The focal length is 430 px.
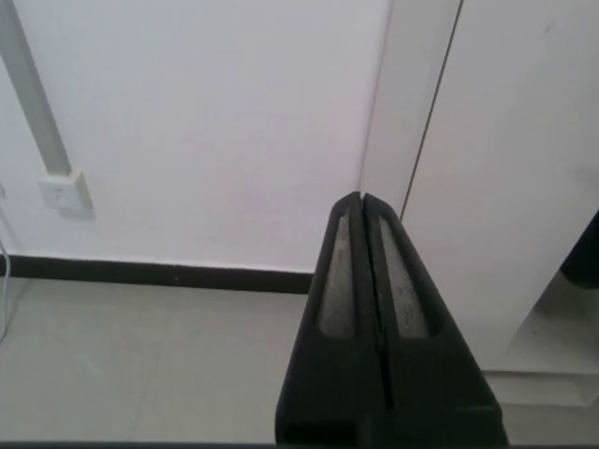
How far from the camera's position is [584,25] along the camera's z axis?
0.33 m

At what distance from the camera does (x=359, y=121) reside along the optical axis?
64.9cm

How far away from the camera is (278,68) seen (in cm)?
61.0

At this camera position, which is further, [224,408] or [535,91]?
[224,408]

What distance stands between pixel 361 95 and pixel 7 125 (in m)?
0.55

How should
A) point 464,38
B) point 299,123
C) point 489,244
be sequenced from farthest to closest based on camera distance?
point 299,123
point 489,244
point 464,38

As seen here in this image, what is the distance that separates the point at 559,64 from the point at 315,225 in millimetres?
506

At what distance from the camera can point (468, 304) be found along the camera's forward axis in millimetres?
565

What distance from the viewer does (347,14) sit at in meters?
0.56

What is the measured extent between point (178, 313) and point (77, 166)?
33.0 centimetres

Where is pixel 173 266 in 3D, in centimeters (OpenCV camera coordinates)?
(-25.3, 8.5, 85.8)

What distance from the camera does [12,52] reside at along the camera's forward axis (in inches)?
23.45

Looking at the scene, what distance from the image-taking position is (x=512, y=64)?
13.56 inches

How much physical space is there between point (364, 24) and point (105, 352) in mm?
713

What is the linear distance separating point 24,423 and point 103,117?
51.4cm

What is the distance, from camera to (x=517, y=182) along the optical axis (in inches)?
16.76

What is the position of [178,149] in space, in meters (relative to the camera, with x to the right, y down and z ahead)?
(-0.197, -0.122, 0.698)

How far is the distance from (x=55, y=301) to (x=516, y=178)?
85.1 centimetres

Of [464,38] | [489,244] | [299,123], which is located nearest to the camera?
[464,38]

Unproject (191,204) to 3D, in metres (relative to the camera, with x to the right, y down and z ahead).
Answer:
(-0.194, -0.036, 0.767)

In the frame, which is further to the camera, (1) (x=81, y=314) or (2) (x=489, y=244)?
(1) (x=81, y=314)

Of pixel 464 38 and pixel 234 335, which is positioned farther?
pixel 234 335

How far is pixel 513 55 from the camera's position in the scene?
34.0 cm
